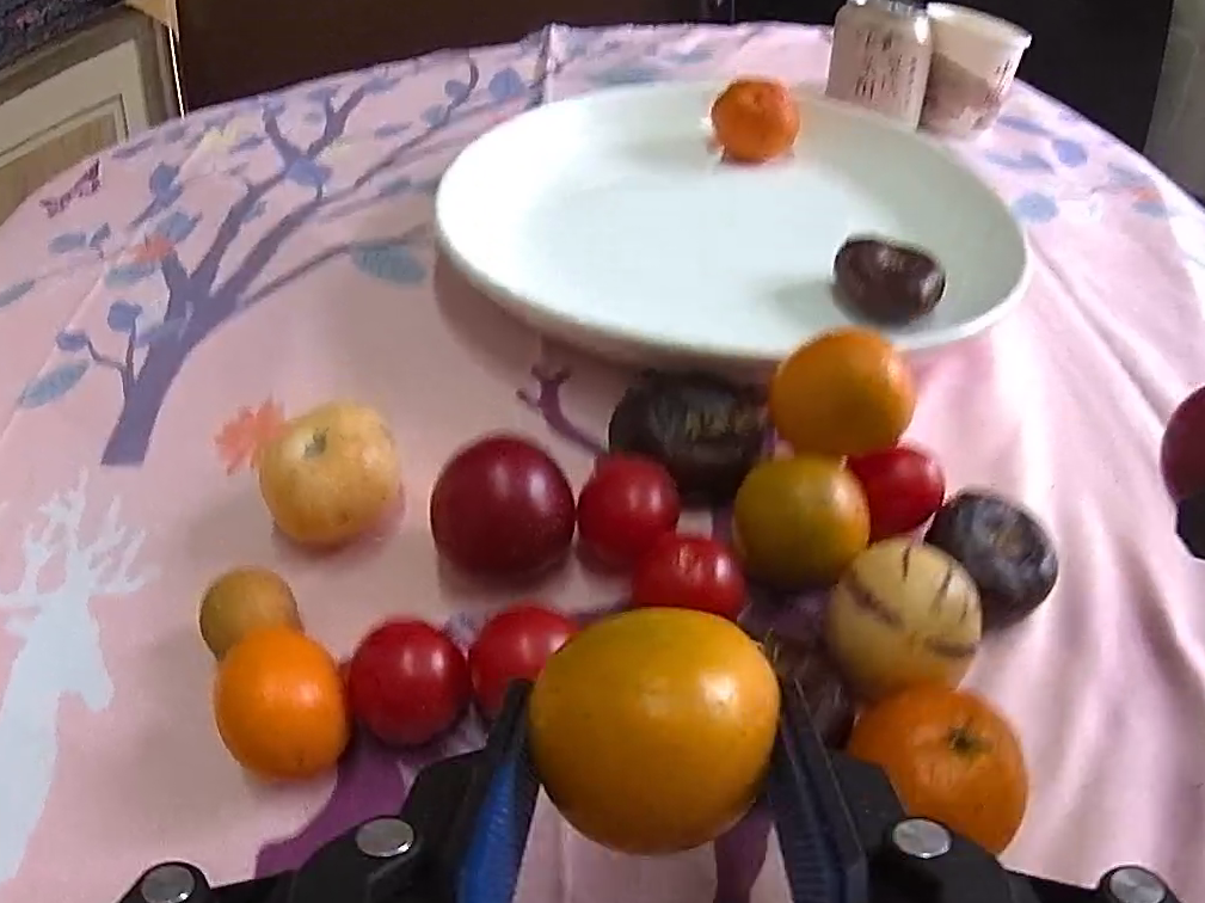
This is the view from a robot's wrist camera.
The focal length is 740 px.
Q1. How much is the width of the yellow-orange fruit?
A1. 0.035 meters

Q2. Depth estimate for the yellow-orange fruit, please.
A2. 0.095 meters

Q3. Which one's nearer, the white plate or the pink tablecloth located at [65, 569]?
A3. The pink tablecloth

